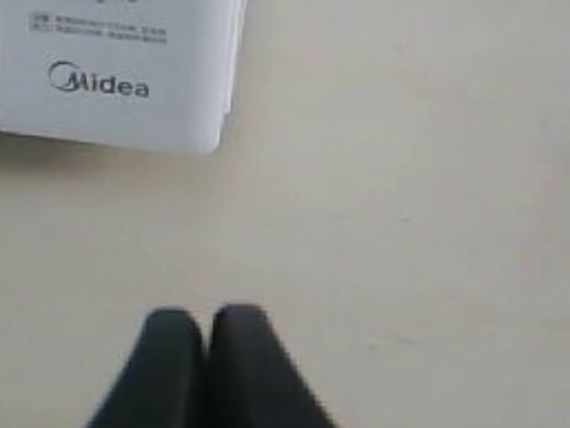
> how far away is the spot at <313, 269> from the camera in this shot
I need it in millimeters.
377 millimeters
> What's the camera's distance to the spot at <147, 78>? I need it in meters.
0.363 meters
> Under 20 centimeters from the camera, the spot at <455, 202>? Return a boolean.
False
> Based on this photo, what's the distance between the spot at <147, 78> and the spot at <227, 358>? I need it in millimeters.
268 millimeters
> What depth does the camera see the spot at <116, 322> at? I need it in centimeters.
35.0 centimeters
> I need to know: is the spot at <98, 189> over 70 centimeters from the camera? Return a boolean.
False
